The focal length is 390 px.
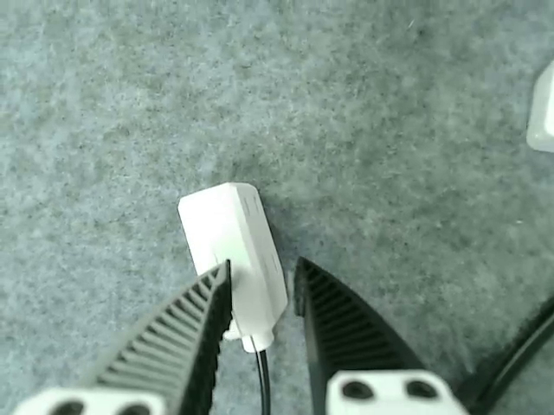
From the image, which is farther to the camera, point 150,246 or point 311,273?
point 150,246

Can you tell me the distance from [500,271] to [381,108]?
7.5cm

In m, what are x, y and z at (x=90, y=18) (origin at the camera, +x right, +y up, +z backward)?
(-0.074, 0.075, -0.157)

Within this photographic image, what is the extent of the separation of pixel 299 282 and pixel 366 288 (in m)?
0.039

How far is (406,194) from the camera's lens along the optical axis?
0.148m

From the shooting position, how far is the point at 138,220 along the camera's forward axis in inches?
6.02

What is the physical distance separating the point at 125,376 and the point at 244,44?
124 millimetres

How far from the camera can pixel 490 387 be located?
144 mm

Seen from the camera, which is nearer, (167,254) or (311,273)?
(311,273)

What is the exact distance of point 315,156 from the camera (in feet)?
0.494

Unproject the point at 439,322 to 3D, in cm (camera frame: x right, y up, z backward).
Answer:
(6.1, -4.3, -14.6)

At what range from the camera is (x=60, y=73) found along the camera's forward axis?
15.7 cm

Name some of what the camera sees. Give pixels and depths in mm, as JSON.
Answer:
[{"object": "corded white block", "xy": [227, 234], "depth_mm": 131}]

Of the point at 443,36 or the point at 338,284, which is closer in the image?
the point at 338,284

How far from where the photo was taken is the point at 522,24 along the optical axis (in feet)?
0.487

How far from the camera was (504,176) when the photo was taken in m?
0.147

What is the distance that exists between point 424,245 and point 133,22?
143 mm

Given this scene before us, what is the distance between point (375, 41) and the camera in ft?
0.495
